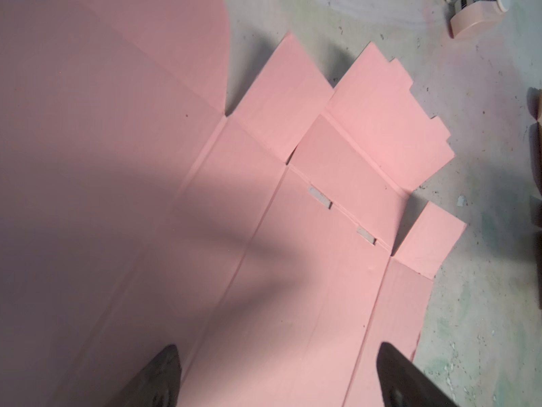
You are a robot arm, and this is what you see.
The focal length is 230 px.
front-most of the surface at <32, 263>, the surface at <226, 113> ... surface at <32, 263>
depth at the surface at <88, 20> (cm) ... 10.0
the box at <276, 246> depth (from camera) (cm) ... 12.4
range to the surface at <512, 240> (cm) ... 25.9
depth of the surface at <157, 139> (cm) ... 10.5
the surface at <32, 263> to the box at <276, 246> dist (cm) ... 9.8
